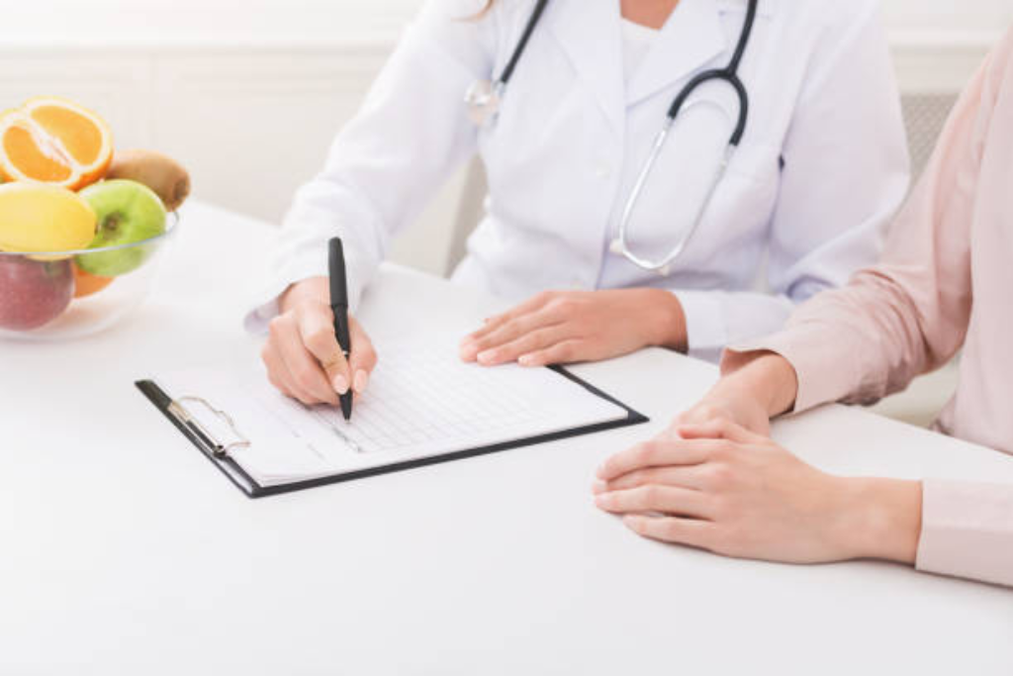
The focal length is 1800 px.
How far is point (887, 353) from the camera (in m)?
1.349
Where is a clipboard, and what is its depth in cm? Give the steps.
Location: (251, 488)
Edge pixels: (191, 438), (648, 419)
Size in pixels = √((648 - 191)² + (438 - 419)²) = 457 px
True size ≈ 30.0 cm
Distance from the camera = focal length · true size / size in pixels = 1800 · 30.0 / 457 = 118.2 cm
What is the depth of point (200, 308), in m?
1.439
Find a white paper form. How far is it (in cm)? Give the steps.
Location: (392, 412)
Edge pixels: (202, 424), (619, 408)
Size in pixels = √((619 - 202)² + (424 - 408)²) = 417 px
True size ≈ 28.4 cm
Distance from the camera = focal length · true size / size in pixels = 1800 · 28.4 / 417 = 122.6 cm
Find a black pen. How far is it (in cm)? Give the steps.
Location: (340, 314)
Edge pixels: (334, 238), (348, 418)
Size in pixels = √((348 - 334)² + (418 - 238)²) = 181 px
True size ≈ 13.1 cm
Distance from the camera = focal length · true size / size in pixels = 1800 · 13.1 / 181 = 130.3 cm
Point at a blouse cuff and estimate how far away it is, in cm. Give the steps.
Location: (803, 361)
Edge pixels: (729, 345), (850, 381)
Size in pixels = √((850 - 729)² + (381 - 345)²) = 126 px
True size ≈ 9.0 cm
Distance from the camera = focal length · true size / size in pixels = 1800 · 9.0 / 126 = 128.6 cm
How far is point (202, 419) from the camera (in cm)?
120.0
